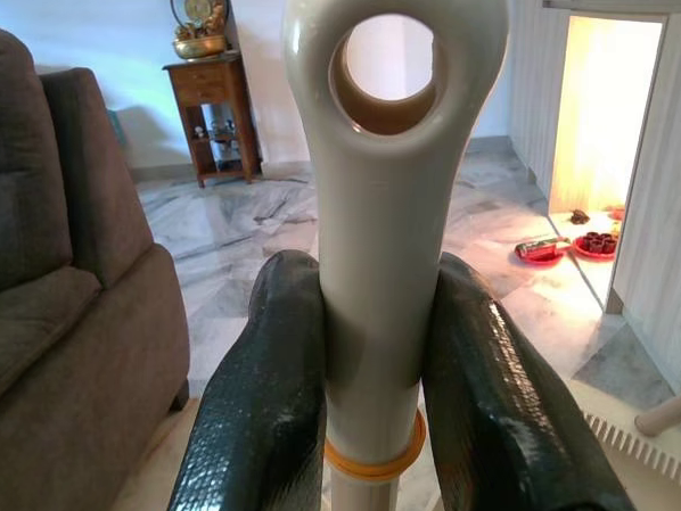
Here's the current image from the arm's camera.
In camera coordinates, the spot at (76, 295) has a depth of 79 cm.
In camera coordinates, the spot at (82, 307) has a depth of 79 cm.
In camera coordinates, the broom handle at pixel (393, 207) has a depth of 7 cm.
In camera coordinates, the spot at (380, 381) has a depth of 9 cm.
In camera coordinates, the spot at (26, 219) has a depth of 76 cm.
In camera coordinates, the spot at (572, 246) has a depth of 160 cm.
